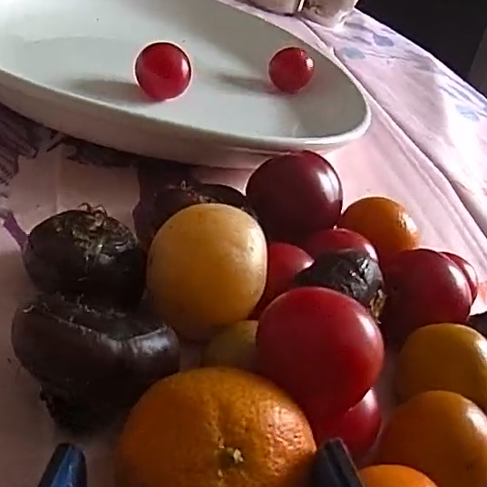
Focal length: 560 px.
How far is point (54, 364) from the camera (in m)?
0.128
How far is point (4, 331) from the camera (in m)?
0.164
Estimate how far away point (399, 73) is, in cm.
50.4
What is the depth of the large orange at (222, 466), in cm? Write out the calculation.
True size ≈ 4.1 cm
Endpoints: (114, 453), (309, 478)
Size in pixels = √((309 - 114)² + (478 - 453)²) = 197 px
Depth = focal length × true size / size in pixels = 560 × 4.1 / 197 = 11.7 cm
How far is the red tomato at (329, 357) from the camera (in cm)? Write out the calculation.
True size ≈ 3.2 cm
Endpoints: (271, 304), (368, 392)
Size in pixels = √((368 - 271)² + (392 - 304)²) = 131 px
Depth = focal length × true size / size in pixels = 560 × 3.2 / 131 = 13.7 cm
